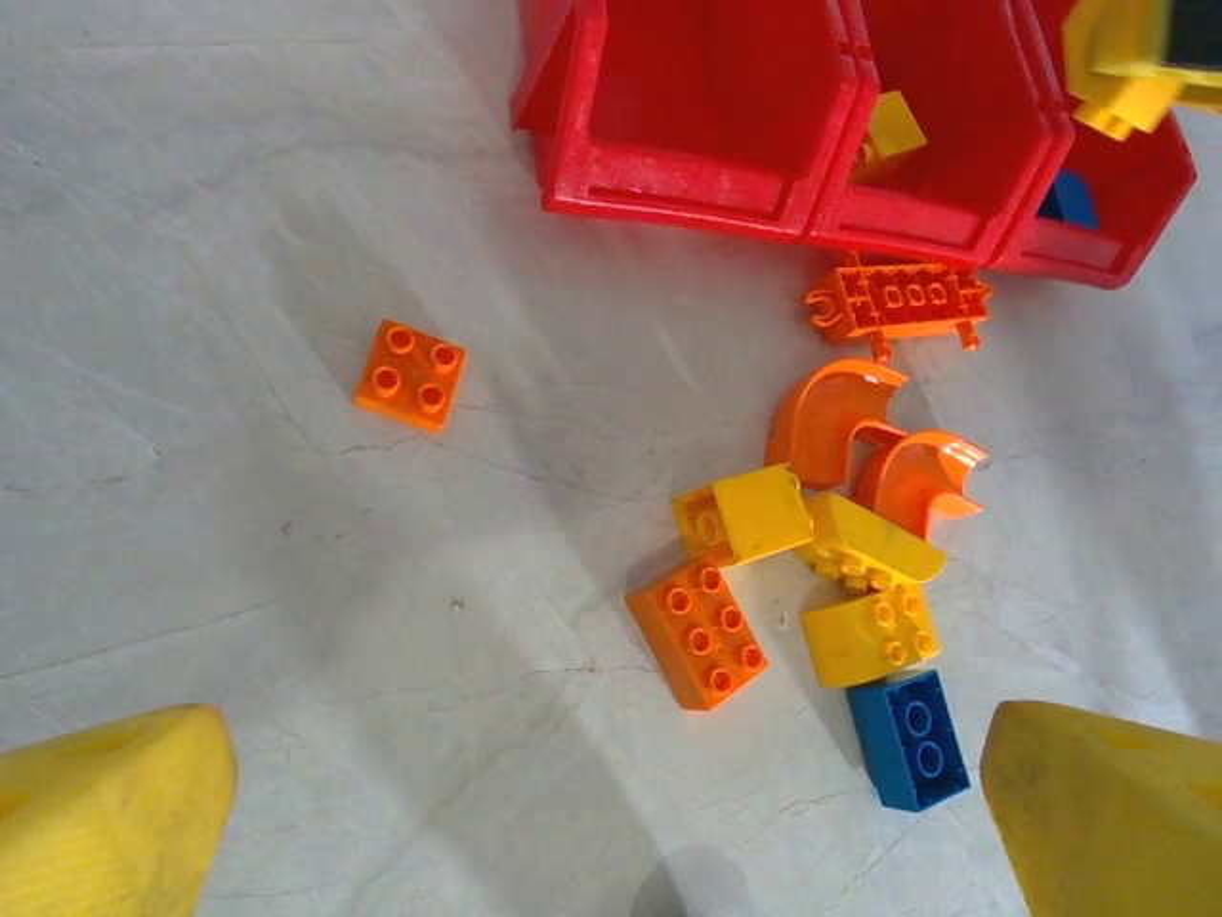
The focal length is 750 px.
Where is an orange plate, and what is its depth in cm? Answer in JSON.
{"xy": [898, 304], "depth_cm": 35.6}
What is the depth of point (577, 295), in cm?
30.8
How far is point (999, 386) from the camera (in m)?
0.407
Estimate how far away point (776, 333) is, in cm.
34.8
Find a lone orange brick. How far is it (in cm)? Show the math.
Location: (411, 371)
Edges: (366, 361), (455, 392)
Size in the image = sqrt((455 - 366)**2 + (392 - 361)**2) = 94 px
Real size ~ 3.1 cm
Distance from the camera = focal length * real size / size in the image = 750 * 3.1 / 94 = 24.7 cm
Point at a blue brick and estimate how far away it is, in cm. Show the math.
Location: (909, 738)
Edges: (864, 756), (954, 730)
Size in the image = sqrt((954 - 864)**2 + (756 - 730)**2) = 94 px
Real size ~ 3.8 cm
Distance from the camera = focal length * real size / size in the image = 750 * 3.8 / 94 = 30.3 cm
